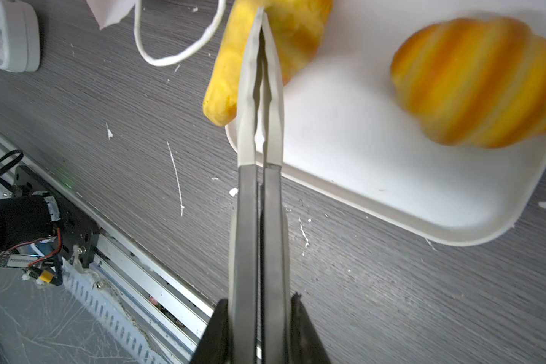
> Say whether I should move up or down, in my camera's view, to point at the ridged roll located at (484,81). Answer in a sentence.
Pointing the TCP at the ridged roll located at (484,81) means moving it in the image up.
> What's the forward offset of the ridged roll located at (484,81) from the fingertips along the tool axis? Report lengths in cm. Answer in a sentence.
Looking down the gripper's axis, the fingertips are behind the ridged roll located at (484,81) by 7.1 cm.
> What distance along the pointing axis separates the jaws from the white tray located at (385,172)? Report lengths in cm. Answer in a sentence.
Measured along the approach axis, the fingertips are short of the white tray located at (385,172) by 11.0 cm.
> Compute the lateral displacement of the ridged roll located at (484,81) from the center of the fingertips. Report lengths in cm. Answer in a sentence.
Measured left/right from the fingertips, the ridged roll located at (484,81) sits 11.6 cm to the right.
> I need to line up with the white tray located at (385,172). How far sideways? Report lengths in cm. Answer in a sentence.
Measured left/right from the fingertips, the white tray located at (385,172) sits 9.8 cm to the right.
